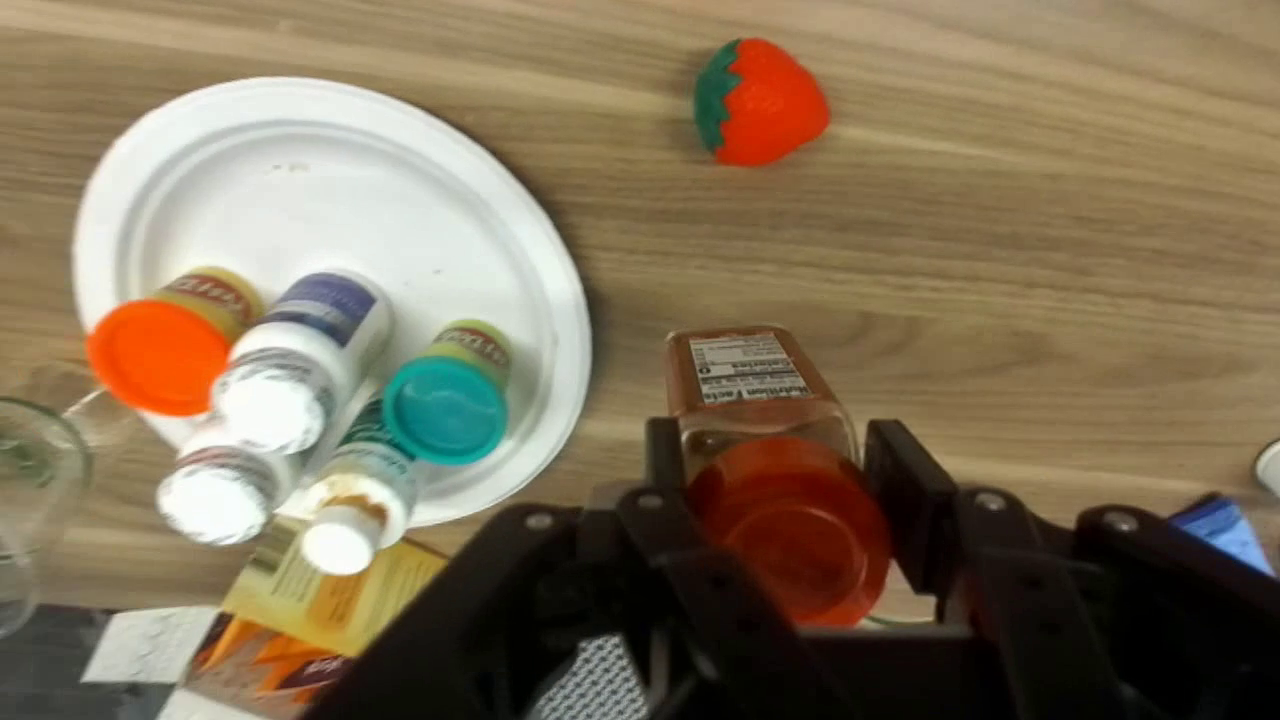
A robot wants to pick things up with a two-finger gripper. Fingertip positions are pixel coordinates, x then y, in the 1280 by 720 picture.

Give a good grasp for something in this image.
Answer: [[680, 154], [819, 37]]

